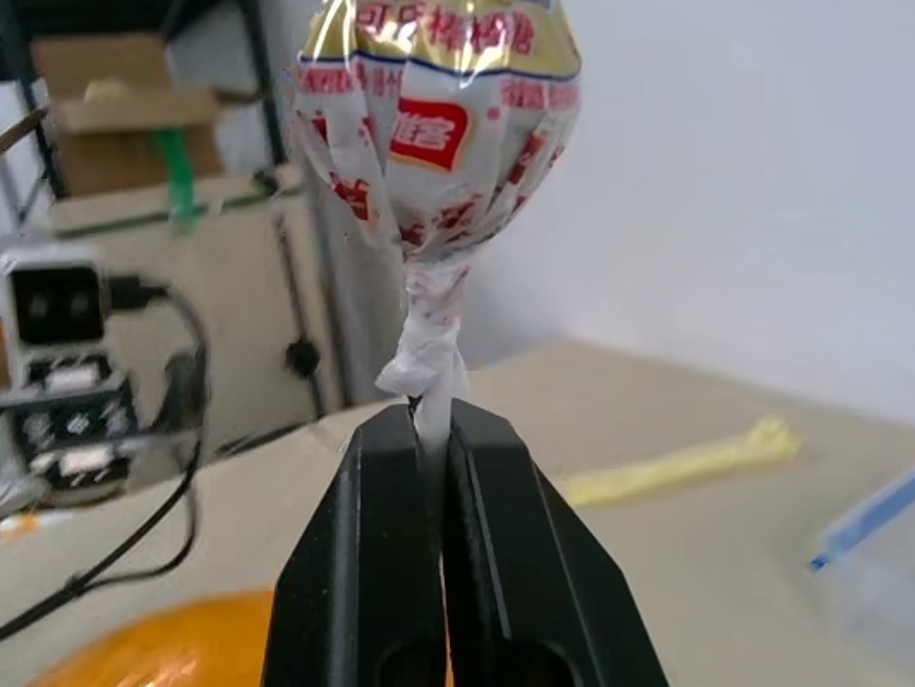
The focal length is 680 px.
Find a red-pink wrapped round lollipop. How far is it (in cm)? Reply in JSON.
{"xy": [442, 79], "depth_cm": 7.7}
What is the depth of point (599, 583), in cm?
6.3
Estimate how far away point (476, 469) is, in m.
0.075
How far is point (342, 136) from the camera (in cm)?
8.3
